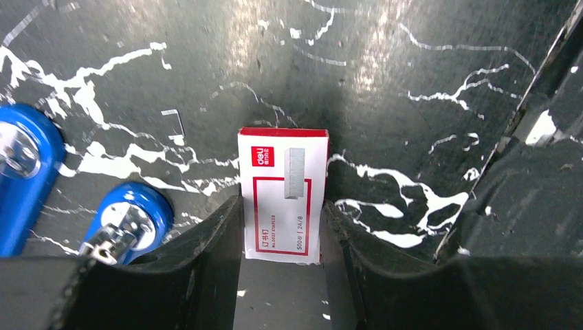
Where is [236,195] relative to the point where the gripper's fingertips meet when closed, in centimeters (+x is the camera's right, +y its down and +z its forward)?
(-2.3, -0.3, 0.4)

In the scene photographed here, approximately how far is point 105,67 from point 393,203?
0.495 feet

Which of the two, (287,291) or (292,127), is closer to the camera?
(292,127)

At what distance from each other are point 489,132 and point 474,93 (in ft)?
0.067

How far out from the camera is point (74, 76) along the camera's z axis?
0.440ft

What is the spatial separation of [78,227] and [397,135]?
0.586 feet

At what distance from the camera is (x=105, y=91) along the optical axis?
13.6cm

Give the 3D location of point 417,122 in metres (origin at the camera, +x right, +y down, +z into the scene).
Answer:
(0.060, -0.021, 0.135)

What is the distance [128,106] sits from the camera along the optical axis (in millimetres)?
138

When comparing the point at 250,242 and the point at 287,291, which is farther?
the point at 287,291

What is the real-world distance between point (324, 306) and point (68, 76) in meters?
0.182

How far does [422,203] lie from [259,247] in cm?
8.5

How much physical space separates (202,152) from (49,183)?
0.084 metres

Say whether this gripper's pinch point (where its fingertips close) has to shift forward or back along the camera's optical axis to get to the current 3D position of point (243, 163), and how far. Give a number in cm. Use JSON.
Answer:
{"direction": "back", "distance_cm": 2.1}

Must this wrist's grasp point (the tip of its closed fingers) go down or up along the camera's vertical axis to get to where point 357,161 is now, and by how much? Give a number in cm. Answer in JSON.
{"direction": "up", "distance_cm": 2.1}

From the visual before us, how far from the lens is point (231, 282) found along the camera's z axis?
10.0cm

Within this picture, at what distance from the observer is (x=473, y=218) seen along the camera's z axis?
156 millimetres

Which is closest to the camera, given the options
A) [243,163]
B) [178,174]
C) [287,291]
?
[243,163]

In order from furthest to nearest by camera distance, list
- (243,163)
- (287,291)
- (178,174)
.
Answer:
1. (287,291)
2. (178,174)
3. (243,163)

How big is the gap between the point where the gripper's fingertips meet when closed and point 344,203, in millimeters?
33

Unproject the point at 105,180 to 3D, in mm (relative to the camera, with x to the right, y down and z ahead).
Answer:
(-94, 7, 154)

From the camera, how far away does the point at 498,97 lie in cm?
12.9

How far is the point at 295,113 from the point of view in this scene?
0.136 m

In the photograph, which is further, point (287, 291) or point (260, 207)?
point (287, 291)

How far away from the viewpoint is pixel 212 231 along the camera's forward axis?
0.098 m

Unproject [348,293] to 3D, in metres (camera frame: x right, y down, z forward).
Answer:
(0.015, 0.029, 0.069)

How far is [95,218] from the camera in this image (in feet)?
0.509
